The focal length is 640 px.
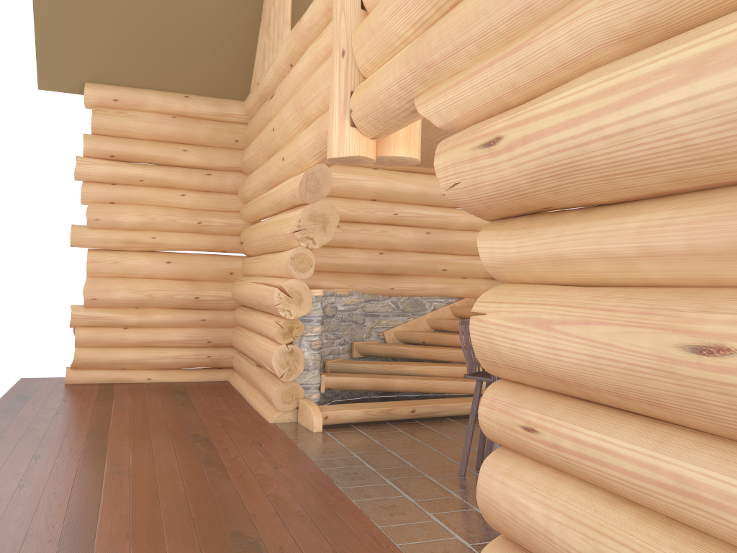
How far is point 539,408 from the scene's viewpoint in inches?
103

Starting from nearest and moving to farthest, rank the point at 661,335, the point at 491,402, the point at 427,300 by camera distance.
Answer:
the point at 661,335 → the point at 491,402 → the point at 427,300

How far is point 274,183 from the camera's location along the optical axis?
7911 millimetres

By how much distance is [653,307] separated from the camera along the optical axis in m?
2.06

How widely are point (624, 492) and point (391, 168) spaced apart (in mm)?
7221

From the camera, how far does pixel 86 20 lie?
8.75 meters

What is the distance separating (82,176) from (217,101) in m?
2.29

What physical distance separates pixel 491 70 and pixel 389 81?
1.28 meters

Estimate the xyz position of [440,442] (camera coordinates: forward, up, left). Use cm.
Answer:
(652, -169, -74)

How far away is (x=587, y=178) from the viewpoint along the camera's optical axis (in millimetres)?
2386

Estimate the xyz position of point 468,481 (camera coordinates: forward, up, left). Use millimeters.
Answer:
(5257, -1686, -827)

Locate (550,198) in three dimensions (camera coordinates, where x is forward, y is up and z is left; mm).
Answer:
(2666, 326, -759)

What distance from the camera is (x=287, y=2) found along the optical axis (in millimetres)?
8236

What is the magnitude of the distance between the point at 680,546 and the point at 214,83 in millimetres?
9293

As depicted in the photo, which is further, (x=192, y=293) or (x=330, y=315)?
(x=192, y=293)

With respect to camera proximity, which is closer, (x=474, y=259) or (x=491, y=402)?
(x=491, y=402)

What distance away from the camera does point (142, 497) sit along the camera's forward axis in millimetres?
4628

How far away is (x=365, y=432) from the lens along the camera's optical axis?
6.85m

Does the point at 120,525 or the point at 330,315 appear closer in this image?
the point at 120,525

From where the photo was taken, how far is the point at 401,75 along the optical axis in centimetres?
404

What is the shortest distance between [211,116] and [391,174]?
3073 millimetres

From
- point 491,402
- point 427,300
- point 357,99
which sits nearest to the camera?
point 491,402

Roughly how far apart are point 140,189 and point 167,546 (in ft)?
22.2
